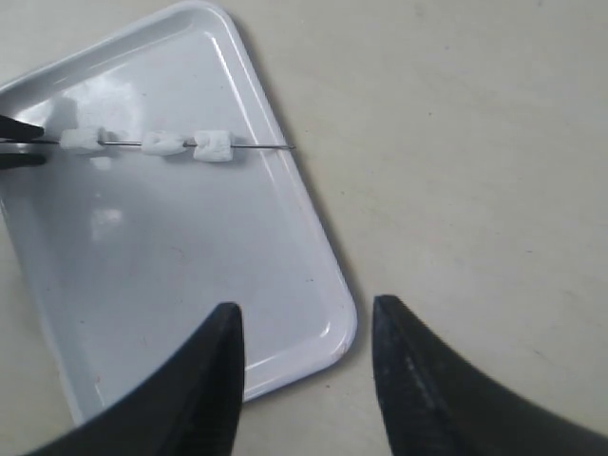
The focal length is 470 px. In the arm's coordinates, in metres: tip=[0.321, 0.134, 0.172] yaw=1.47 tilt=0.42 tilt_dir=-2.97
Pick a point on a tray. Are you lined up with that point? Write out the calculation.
Tray: pixel (131, 241)
Spot straight below the gripper: (333, 273)
Error right in the picture ≈ -0.141 m
Error up in the picture ≈ 0.018 m
Picture right, in the arm's axes = (cos(yaw), sin(yaw)) = (cos(1.47), sin(1.47)) = (0.101, 0.995)
Picture up, in the arm's axes = (-sin(yaw), cos(yaw)) = (-0.995, 0.101)
Move = error right * picture right + error up * picture up = -0.141 * (0.101, 0.995) + 0.018 * (-0.995, 0.101) = (-0.032, -0.138) m
New position = tip + move = (0.321, 0.134) + (-0.032, -0.138) = (0.289, -0.004) m
Length of the move = sqrt((-0.032)^2 + (-0.138)^2) = 0.142 m
Lined up (within 0.02 m)? 0.142 >= 0.02, so no
